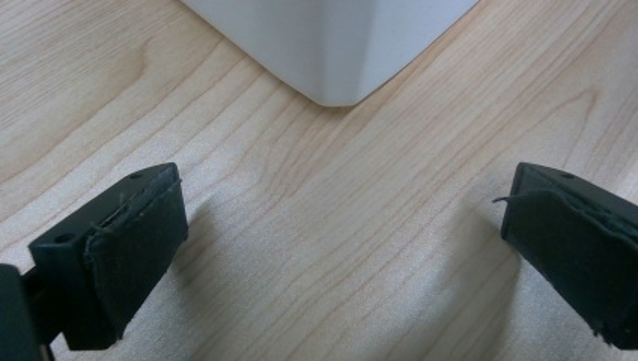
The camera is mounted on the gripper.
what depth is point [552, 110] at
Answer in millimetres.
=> 118 millimetres
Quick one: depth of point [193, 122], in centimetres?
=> 11.5 centimetres
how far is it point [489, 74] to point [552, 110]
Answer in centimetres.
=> 2.6 centimetres
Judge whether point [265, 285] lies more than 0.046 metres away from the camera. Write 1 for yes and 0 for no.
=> 1
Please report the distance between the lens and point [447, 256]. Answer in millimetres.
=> 98 millimetres
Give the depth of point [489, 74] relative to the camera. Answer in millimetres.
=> 124 millimetres
